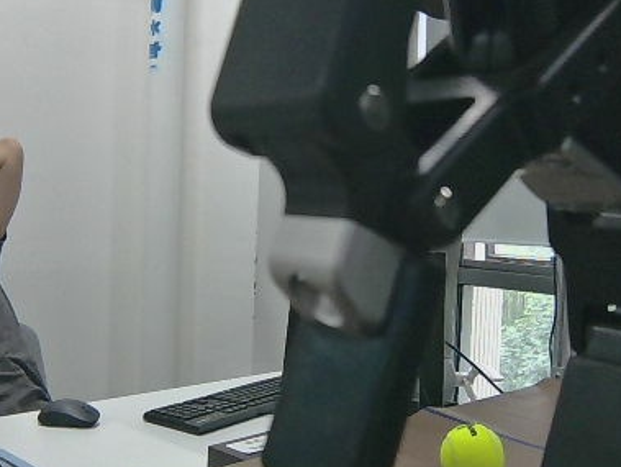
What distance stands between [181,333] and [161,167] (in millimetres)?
596

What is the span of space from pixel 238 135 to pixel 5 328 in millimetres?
1660

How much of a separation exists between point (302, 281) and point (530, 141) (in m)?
0.04

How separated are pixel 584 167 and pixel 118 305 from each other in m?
2.83

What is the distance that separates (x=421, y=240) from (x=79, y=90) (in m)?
2.81

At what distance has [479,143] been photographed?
0.399ft

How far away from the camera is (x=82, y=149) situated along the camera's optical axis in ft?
9.08

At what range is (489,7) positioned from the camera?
13.4 centimetres

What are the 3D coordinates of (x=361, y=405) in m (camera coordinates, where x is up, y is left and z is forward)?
(-0.026, -0.008, 0.115)

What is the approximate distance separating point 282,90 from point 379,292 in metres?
0.03

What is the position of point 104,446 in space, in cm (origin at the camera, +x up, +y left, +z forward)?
(-34.2, 33.1, 122.0)

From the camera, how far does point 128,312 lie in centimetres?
281.1

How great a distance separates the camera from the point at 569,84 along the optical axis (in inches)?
4.94

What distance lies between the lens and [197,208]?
8.810 ft

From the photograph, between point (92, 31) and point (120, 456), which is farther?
point (92, 31)

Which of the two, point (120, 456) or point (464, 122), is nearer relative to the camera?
point (464, 122)

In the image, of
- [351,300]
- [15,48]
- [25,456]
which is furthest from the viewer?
[15,48]

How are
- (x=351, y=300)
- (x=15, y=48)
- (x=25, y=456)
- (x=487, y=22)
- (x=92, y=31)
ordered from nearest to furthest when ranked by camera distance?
1. (x=351, y=300)
2. (x=487, y=22)
3. (x=25, y=456)
4. (x=15, y=48)
5. (x=92, y=31)

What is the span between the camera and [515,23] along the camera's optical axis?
129mm

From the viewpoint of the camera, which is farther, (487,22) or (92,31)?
(92,31)

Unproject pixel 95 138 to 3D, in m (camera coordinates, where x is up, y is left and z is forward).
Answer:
(0.345, 0.780, 2.796)

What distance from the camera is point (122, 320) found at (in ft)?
9.31

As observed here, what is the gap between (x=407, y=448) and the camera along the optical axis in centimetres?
93.9
